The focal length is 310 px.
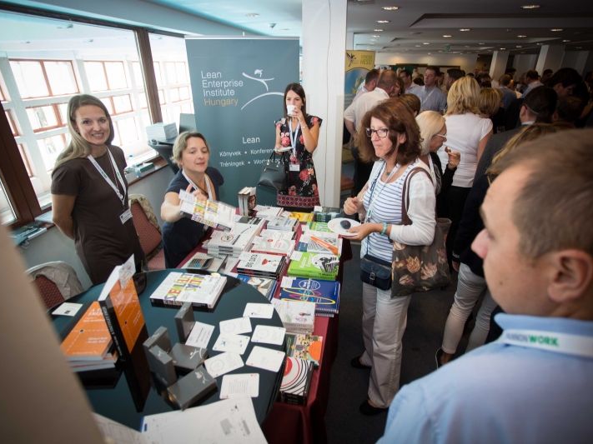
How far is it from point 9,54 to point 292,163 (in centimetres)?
251

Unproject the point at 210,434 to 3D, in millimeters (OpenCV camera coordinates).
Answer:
(-256, 636, 923)

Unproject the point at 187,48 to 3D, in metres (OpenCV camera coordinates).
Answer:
(-1.20, -1.91, 3.40)

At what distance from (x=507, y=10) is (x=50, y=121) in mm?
6657

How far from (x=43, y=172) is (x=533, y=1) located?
6.33 m

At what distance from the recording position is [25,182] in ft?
8.38

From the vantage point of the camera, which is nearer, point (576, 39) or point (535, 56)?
point (576, 39)

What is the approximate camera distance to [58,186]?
1.83 meters

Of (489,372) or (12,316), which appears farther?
(489,372)

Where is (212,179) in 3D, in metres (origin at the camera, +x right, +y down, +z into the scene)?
(-0.68, -0.34, 2.49)

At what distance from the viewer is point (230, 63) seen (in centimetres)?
348

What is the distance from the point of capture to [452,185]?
9.73ft

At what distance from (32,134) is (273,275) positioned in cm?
269

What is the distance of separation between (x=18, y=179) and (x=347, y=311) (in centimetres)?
297

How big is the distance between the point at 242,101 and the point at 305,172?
1.28 meters

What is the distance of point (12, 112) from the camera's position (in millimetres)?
2605

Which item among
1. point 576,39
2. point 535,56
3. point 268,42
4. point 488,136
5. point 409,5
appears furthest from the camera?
point 535,56

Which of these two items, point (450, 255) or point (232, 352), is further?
point (450, 255)

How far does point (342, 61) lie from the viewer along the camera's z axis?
12.5ft

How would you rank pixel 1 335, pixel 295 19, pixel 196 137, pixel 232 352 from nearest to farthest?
1. pixel 1 335
2. pixel 232 352
3. pixel 196 137
4. pixel 295 19

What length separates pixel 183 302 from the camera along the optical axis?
1.44 metres

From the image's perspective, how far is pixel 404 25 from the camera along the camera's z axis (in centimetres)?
667

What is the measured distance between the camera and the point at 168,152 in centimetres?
386
